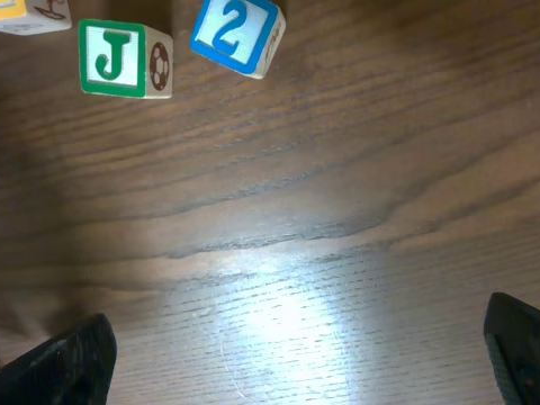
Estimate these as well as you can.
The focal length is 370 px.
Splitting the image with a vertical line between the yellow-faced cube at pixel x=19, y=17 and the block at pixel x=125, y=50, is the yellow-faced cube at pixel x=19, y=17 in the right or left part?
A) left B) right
A
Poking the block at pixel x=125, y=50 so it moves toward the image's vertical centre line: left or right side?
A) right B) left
B
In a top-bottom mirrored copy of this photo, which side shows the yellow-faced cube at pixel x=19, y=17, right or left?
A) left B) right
A
